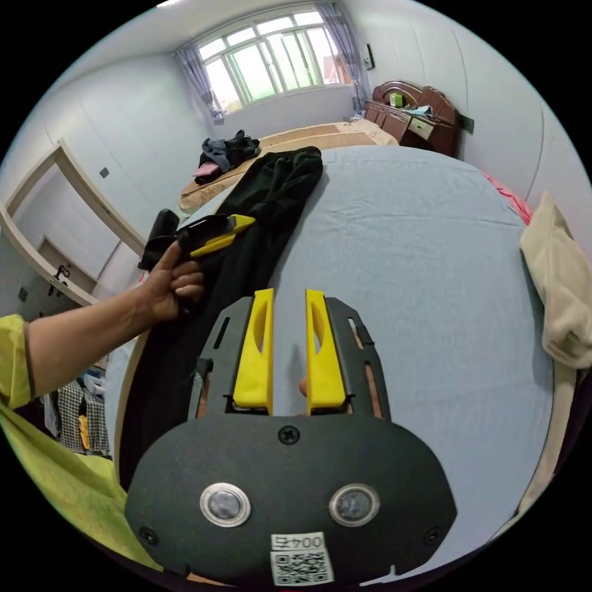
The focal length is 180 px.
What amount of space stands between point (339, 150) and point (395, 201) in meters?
0.525

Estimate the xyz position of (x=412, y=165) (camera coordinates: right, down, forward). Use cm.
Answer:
(46.9, -52.8, 52.8)

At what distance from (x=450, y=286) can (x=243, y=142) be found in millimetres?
3170

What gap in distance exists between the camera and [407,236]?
36.8 centimetres

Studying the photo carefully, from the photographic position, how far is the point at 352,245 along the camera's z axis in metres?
0.394

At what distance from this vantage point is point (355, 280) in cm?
34.8

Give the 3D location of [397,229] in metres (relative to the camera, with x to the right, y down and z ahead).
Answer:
(0.246, -0.164, 0.385)

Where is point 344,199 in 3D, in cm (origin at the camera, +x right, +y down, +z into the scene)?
(14.7, -29.0, 48.8)

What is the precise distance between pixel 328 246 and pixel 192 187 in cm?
281.8

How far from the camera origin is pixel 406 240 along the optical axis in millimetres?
363

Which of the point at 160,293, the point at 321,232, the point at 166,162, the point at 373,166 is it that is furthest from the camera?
the point at 166,162

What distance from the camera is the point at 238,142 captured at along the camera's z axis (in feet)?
6.740

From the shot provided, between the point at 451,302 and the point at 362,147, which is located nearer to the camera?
the point at 451,302

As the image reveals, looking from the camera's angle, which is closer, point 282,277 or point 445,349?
point 445,349

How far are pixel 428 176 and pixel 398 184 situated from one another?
0.557ft

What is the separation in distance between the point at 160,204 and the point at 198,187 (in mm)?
1107

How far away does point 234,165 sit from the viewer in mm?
2152

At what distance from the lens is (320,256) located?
1.313 ft

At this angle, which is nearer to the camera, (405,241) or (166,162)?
(405,241)

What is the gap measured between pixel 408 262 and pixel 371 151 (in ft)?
2.286

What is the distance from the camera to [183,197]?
2.148m

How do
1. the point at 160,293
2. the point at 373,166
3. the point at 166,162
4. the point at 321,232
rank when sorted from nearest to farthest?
the point at 160,293 → the point at 321,232 → the point at 373,166 → the point at 166,162

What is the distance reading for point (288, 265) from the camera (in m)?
0.411
